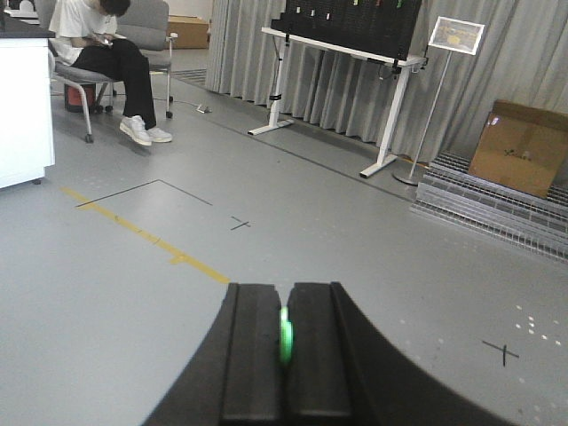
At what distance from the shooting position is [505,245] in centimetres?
258.8

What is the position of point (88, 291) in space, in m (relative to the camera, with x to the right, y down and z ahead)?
(-0.728, 0.350, 1.644)

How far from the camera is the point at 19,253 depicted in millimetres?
1776

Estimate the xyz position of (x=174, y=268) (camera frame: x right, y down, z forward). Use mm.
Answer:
(-461, 298, 1852)

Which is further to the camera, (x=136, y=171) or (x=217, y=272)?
(x=136, y=171)

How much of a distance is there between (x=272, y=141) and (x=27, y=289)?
7.441ft

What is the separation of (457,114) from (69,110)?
300.1cm

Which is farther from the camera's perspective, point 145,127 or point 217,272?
point 145,127

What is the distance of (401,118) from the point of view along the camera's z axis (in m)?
3.633

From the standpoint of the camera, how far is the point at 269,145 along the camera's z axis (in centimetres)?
344.1

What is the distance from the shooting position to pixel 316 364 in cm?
9.3

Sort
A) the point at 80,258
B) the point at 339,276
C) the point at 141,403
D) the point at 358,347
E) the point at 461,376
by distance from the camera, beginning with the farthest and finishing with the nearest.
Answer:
the point at 339,276 → the point at 80,258 → the point at 461,376 → the point at 141,403 → the point at 358,347

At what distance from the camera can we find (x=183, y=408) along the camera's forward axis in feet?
0.247

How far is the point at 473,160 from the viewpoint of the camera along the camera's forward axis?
114.47 inches

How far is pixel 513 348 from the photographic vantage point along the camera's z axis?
69.85 inches

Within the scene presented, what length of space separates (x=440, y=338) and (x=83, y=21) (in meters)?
2.711

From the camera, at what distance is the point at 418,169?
3.470 meters

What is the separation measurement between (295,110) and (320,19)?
1.172 meters

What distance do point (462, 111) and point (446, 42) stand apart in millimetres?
756

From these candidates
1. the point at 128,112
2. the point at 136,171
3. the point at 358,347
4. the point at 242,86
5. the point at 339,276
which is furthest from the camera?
the point at 242,86

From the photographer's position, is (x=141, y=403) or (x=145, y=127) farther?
(x=145, y=127)

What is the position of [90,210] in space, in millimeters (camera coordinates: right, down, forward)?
(-943, 63, 2157)

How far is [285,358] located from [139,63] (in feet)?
9.922
